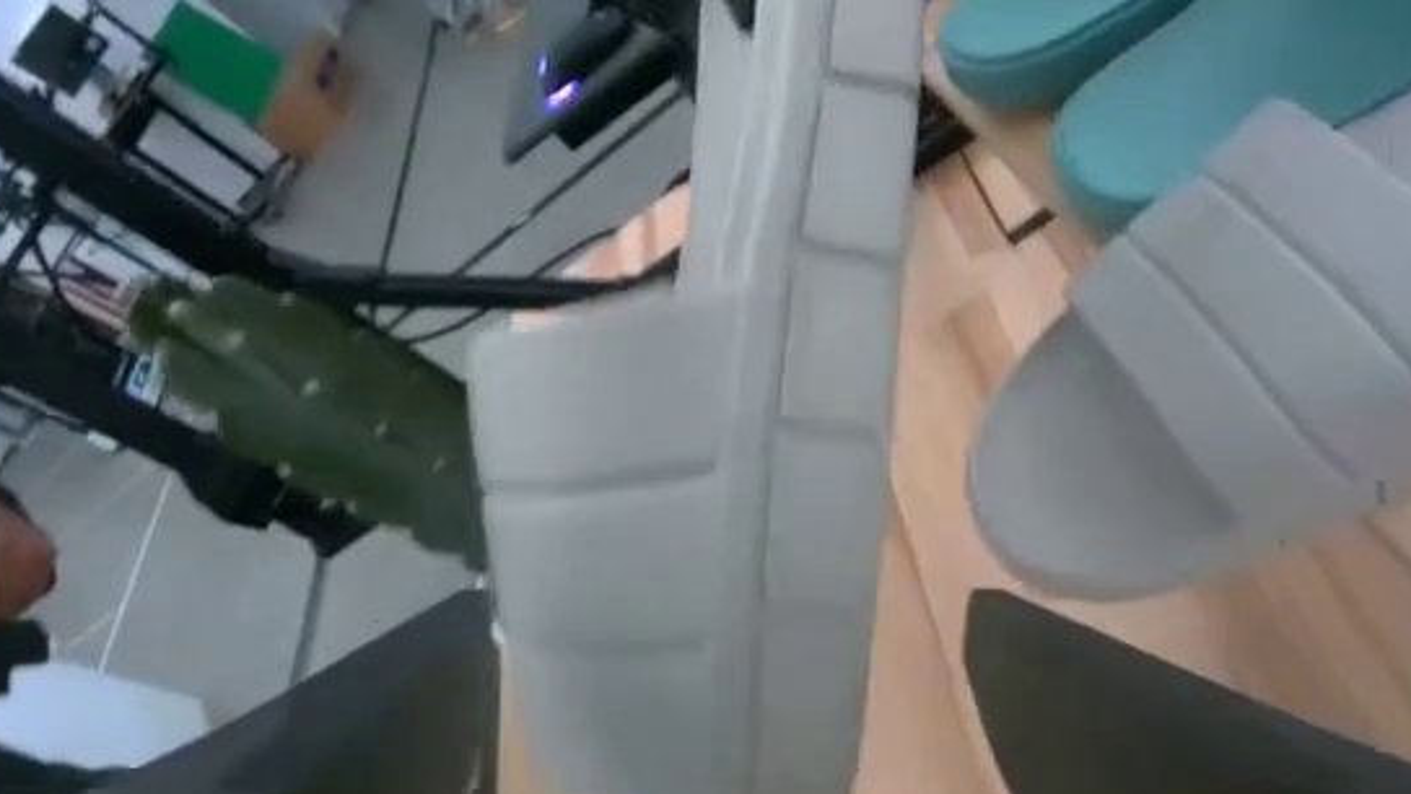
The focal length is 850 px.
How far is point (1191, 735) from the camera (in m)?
0.07
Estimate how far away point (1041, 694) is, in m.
0.09
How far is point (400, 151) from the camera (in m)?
4.58
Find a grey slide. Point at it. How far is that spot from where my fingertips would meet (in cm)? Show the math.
Where the fingertips would meet: at (745, 615), depth ≈ 10.9 cm
Grey slide: at (1254, 387), depth ≈ 20.7 cm
Forward = object depth − fingertip depth = 20.7 − 10.9 = 9.8 cm
Right of the fingertips ≈ 13.6 cm
Down from the fingertips ≈ -3.9 cm
Straight-line distance = √(forward² + right² + down²) = √(9.8² + 13.6² + (-3.9)²) = 17.2 cm
